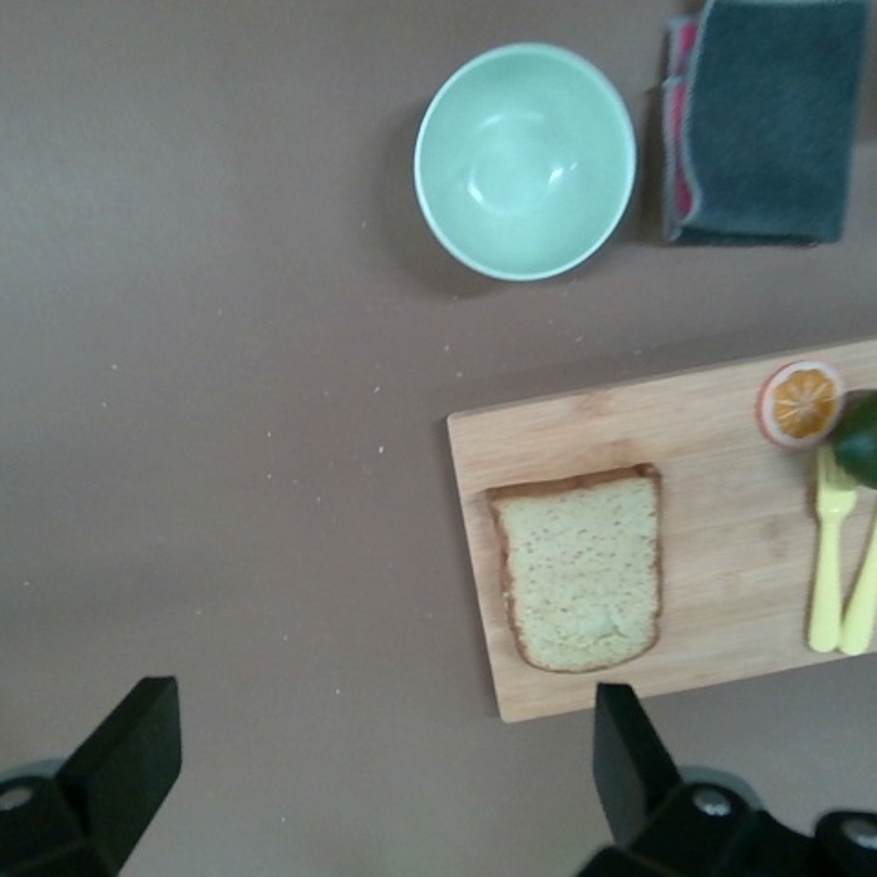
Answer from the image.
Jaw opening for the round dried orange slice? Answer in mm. ~56 mm
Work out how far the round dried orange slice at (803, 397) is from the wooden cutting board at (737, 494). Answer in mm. ~77 mm
